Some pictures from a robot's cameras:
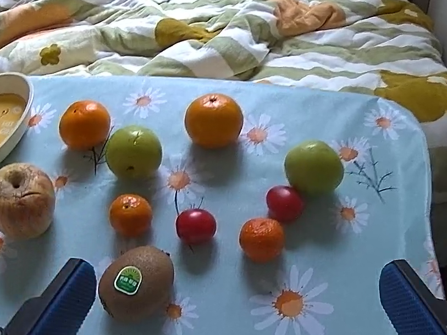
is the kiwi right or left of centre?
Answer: left
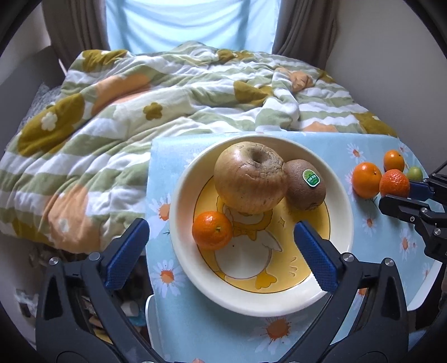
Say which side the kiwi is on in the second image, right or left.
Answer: right
